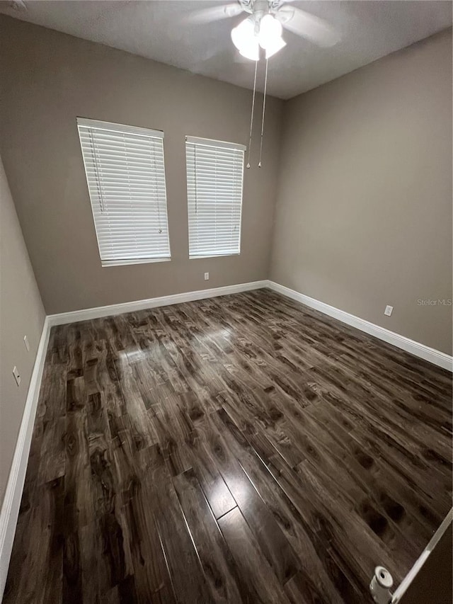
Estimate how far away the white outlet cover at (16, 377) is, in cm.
143.0
